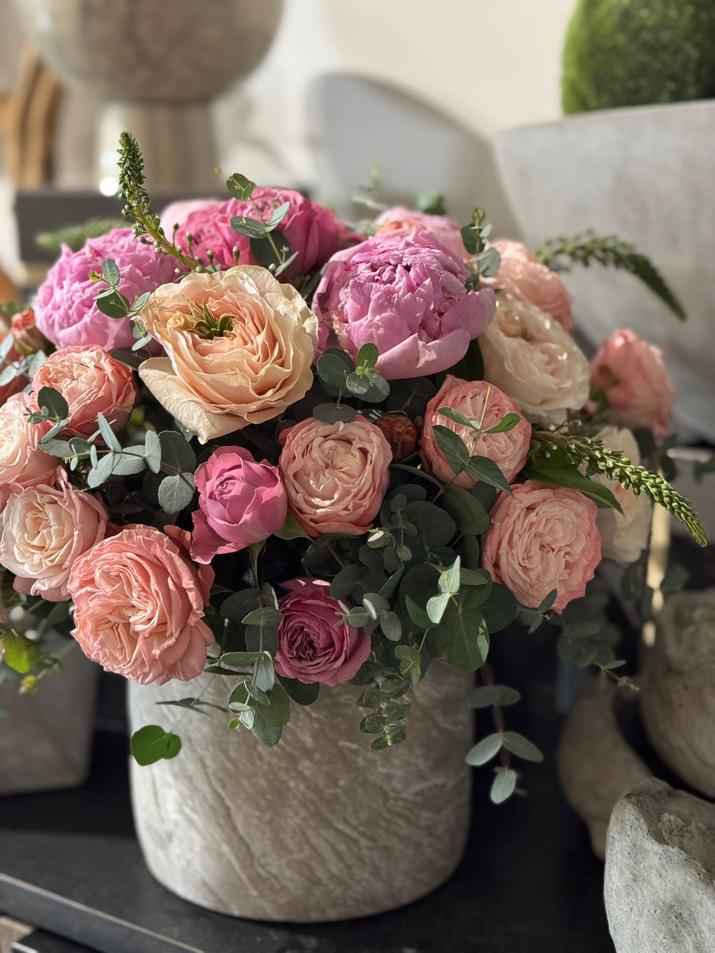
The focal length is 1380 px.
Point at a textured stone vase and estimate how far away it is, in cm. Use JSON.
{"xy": [306, 804], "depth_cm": 76.2}
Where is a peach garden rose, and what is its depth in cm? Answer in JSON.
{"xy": [232, 352], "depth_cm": 63.8}
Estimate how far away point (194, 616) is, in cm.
64.7
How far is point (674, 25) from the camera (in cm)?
89.6
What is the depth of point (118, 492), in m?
0.71
